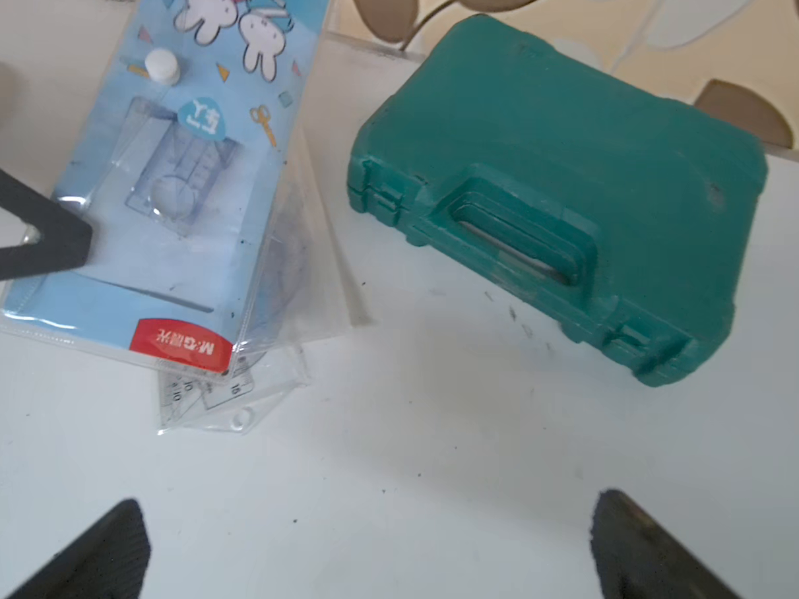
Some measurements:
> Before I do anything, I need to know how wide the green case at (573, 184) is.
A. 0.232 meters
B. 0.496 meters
A
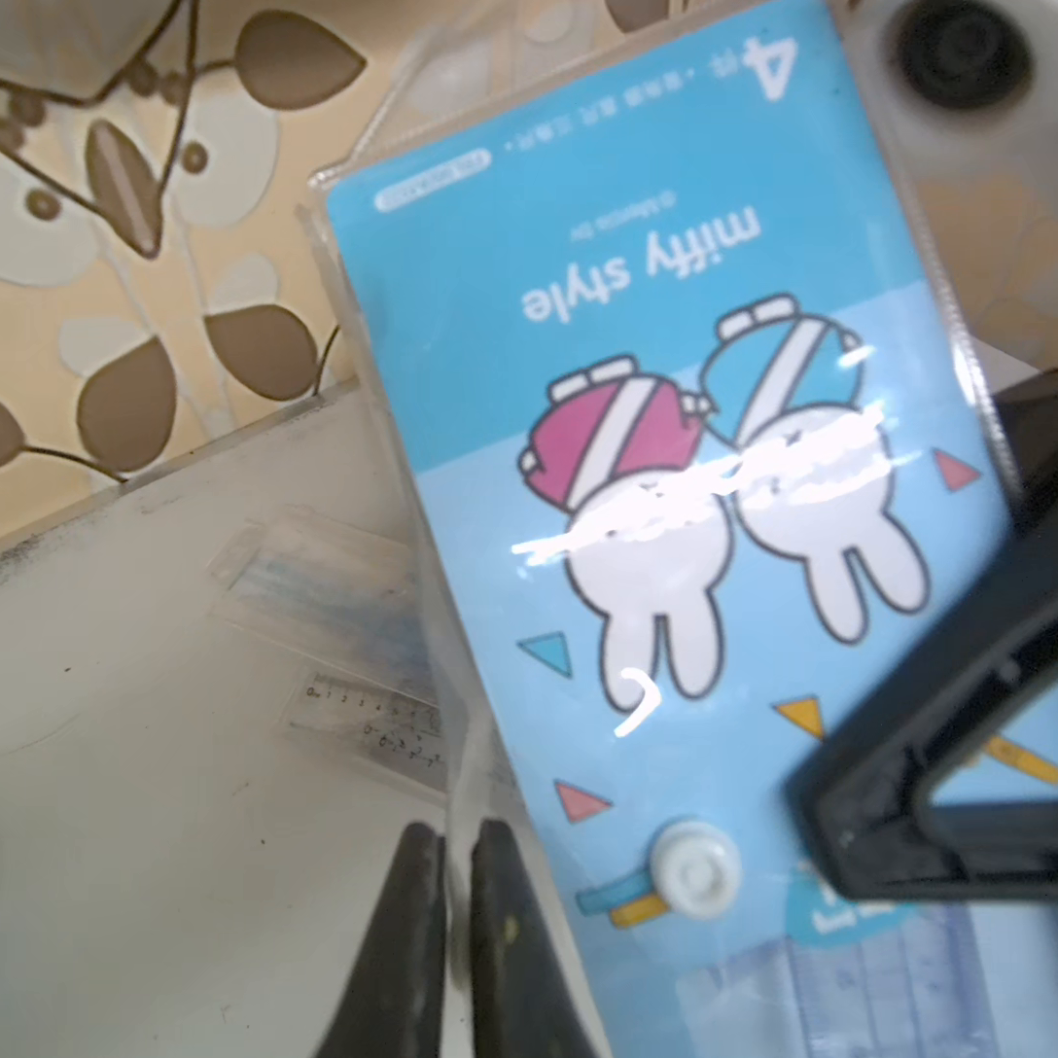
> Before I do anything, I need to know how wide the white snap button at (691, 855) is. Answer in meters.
0.013 meters
